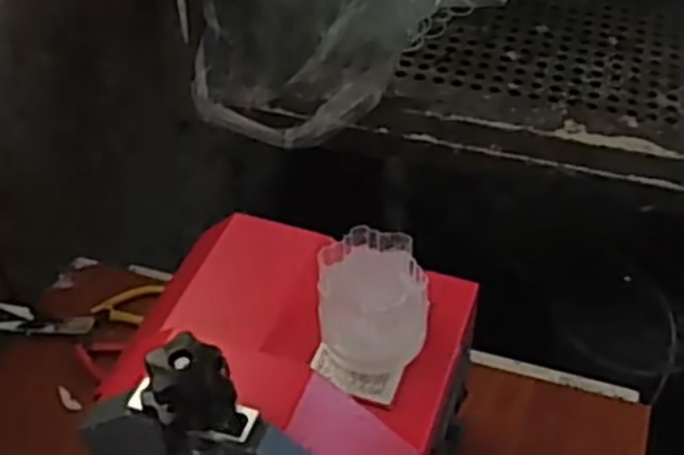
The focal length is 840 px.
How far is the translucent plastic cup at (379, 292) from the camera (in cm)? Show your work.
Edge pixels: (374, 229), (374, 375)
Actual size ≈ 10.2 cm
Size in pixels = 375 − 229 = 146 px
Distance from the camera = focal length × actual size ÷ size in pixels = 840 × 10.2 ÷ 146 = 58.7 cm
